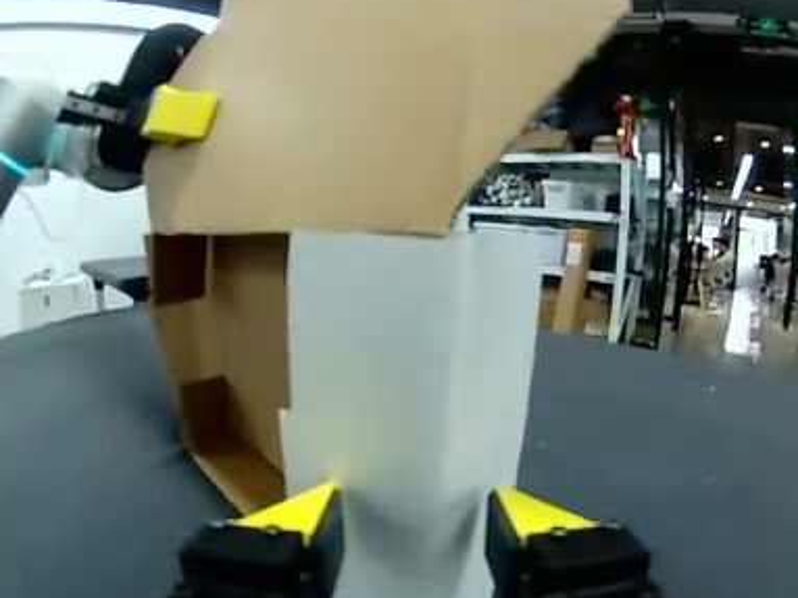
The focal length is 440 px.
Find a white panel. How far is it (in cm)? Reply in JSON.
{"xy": [415, 369], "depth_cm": 9.0}
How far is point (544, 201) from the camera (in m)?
2.653
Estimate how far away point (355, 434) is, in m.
0.100
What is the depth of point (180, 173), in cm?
18.3
